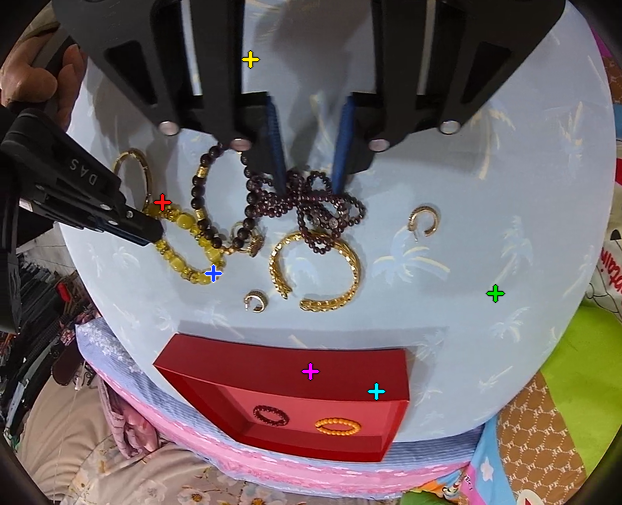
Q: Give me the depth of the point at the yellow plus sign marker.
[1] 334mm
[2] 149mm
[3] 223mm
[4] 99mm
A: [4] 99mm
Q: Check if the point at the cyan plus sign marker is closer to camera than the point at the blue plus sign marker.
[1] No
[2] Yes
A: [2] Yes
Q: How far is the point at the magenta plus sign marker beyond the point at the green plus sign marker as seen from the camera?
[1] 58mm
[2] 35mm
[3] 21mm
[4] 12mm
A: [2] 35mm
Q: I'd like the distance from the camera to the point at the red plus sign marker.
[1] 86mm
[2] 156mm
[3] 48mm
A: [2] 156mm
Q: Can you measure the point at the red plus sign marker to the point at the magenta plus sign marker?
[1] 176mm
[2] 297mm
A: [1] 176mm
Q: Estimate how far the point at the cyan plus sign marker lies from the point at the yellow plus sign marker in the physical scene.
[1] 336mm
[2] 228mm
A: [2] 228mm
